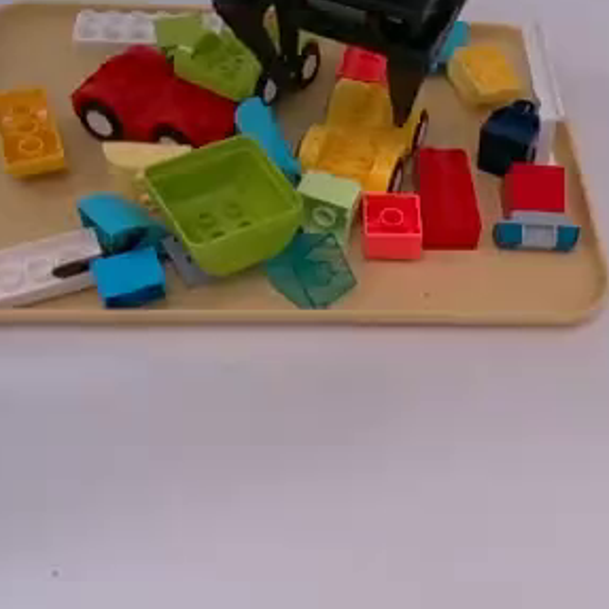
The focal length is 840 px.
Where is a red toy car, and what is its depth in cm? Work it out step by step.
Position in the image: (134, 100)
Endpoints: (77, 90), (230, 100)
Span in the image = sqrt((230 - 77)^2 + (100 - 90)^2) = 153 px
Actual span ≈ 8.7 cm
Distance from the camera = focal length * actual span / span in the image = 840 * 8.7 / 153 = 47.8 cm
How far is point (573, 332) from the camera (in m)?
0.465
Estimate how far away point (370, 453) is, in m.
0.407
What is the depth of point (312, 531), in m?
0.381
